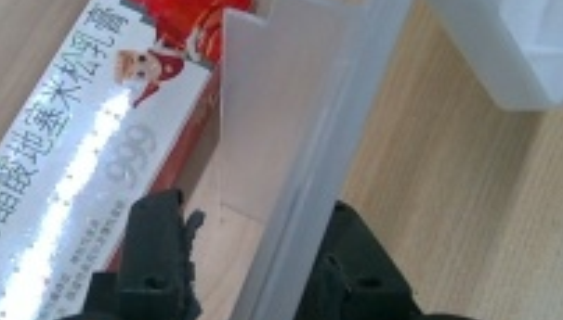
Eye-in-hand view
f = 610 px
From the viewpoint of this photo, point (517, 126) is 20 centimetres away.
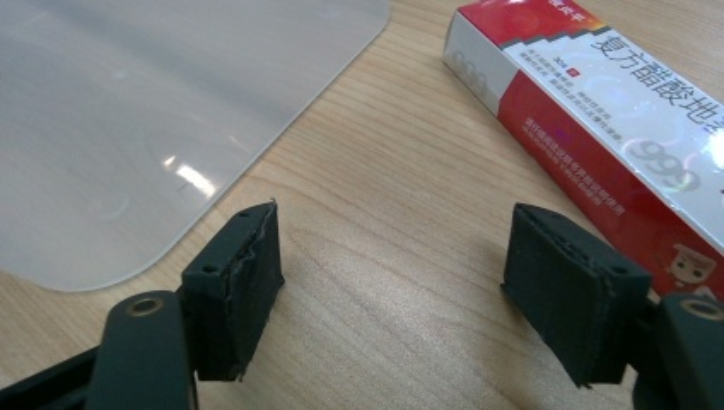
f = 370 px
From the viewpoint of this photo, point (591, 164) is 11 centimetres away.
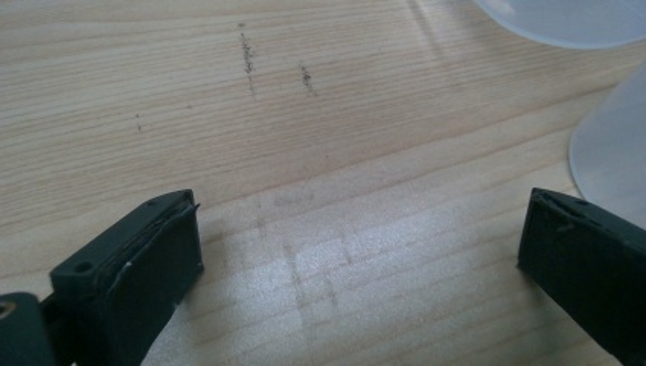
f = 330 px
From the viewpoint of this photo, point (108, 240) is 6 centimetres away.
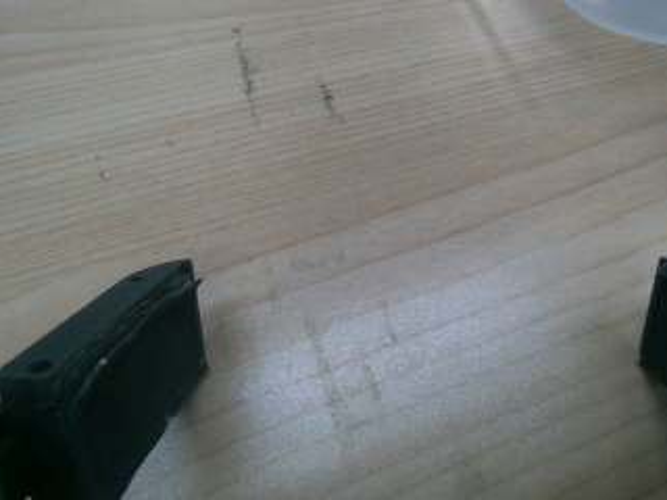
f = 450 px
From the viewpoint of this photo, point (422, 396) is 9 centimetres away.
